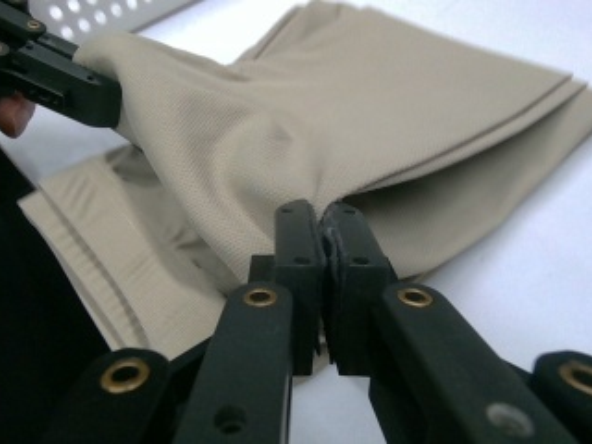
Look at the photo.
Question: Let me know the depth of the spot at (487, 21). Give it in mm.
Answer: Looks like 271mm.

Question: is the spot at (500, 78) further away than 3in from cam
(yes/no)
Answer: Yes.

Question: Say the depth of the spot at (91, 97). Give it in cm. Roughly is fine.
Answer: Its depth is about 17cm.

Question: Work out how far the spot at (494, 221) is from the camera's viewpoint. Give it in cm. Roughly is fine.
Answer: I'd say 17cm.

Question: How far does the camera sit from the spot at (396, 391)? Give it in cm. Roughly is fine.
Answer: About 7cm from the camera.

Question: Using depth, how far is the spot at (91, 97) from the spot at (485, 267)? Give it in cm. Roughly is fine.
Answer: 17cm or so.

